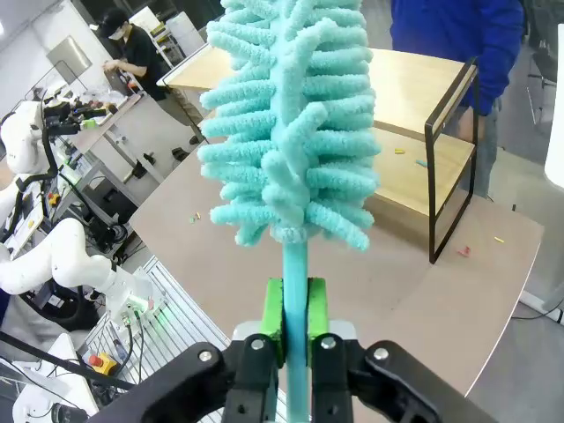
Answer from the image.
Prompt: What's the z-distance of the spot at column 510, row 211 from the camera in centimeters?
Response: 58.5

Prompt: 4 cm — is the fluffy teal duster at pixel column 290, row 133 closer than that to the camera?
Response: No.

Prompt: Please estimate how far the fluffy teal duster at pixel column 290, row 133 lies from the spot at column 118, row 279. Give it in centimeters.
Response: 103.3

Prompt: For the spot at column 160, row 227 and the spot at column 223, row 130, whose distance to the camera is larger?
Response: spot at column 160, row 227

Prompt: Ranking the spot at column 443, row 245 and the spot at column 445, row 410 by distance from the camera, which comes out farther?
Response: spot at column 443, row 245

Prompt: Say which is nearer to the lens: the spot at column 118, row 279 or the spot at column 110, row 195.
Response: spot at column 118, row 279

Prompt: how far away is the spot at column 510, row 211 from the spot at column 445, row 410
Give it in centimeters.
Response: 70.1

